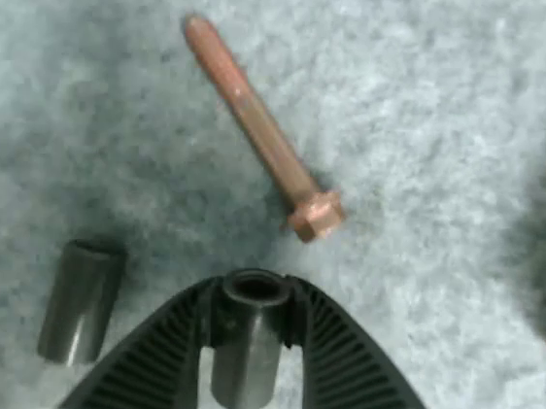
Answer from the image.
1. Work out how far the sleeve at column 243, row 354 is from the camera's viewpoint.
I'd say 0.108 m.
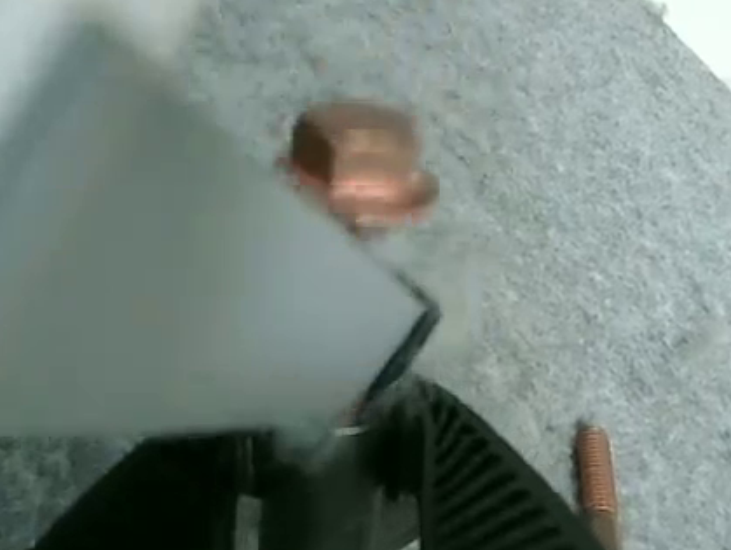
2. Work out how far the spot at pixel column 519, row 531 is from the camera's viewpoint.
I'd say 0.091 m.
